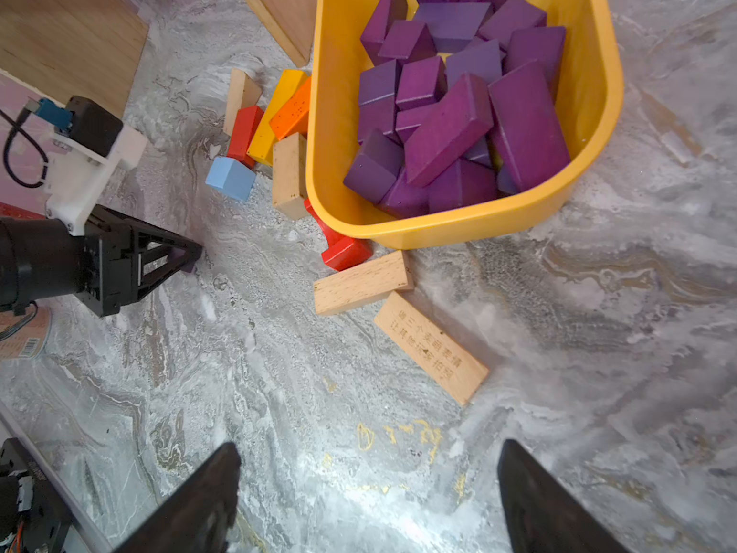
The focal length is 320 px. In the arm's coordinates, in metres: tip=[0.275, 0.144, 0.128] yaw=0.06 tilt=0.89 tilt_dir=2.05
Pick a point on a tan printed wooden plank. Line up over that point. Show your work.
Tan printed wooden plank: pixel (430, 347)
Spot straight below the gripper: (451, 427)
Error right in the picture ≈ -0.005 m
Error up in the picture ≈ 0.042 m
Picture right, in the arm's axes = (cos(yaw), sin(yaw)) = (cos(0.06), sin(0.06)) = (0.998, 0.060)
Picture up, in the arm's axes = (-sin(yaw), cos(yaw)) = (-0.060, 0.998)
Move = error right × picture right + error up × picture up = -0.005 × (0.998, 0.060) + 0.042 × (-0.060, 0.998) = (-0.008, 0.042) m
Goal = tip + move = (0.275, 0.144) + (-0.008, 0.042) = (0.267, 0.186) m
Length of the move = √((-0.008)² + 0.042²) = 0.043 m
Lined up already (within 0.02 m)? 0.043 ≥ 0.02, so no
